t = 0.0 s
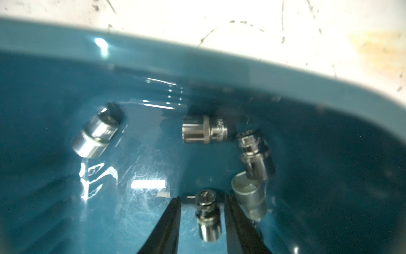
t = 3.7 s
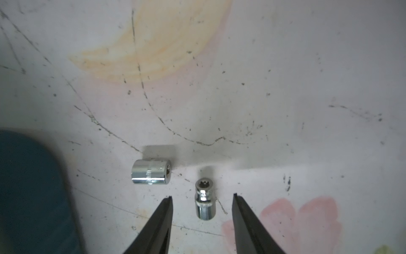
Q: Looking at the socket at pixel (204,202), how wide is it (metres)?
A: 0.017
